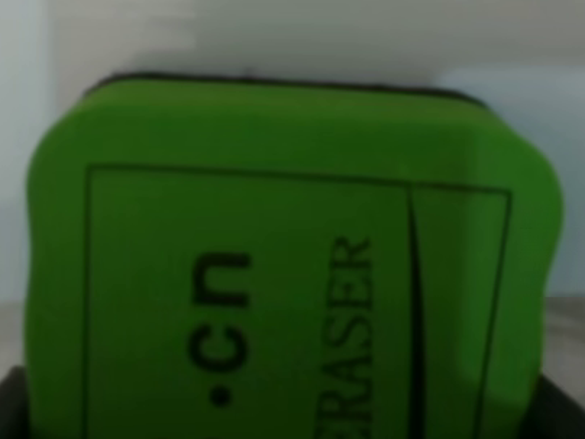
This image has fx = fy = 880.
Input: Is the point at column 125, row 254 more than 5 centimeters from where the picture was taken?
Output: Yep
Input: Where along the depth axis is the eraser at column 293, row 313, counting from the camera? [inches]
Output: ~3.9 inches
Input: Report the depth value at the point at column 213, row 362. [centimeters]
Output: ~9.9 centimeters
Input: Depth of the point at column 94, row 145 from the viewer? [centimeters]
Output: ~9.2 centimeters
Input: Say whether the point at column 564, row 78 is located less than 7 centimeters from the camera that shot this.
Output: Nope
